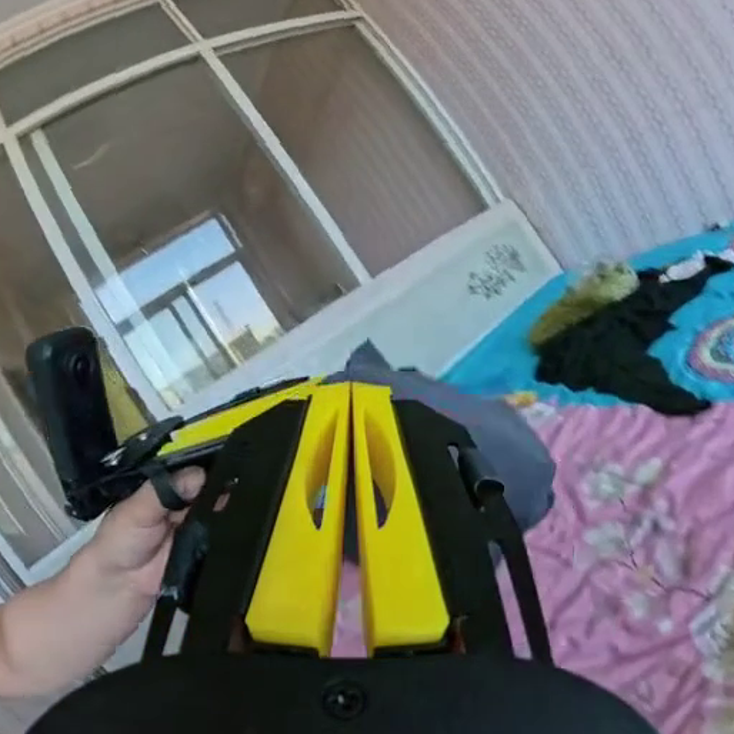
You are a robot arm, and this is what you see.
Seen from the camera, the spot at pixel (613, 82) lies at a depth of 127 cm.
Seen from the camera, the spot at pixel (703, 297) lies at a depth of 96 cm.
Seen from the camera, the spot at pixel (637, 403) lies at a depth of 81 cm.
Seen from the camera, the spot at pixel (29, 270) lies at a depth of 128 cm.
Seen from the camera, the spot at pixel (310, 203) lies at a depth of 167 cm.
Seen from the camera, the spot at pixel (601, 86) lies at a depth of 132 cm.
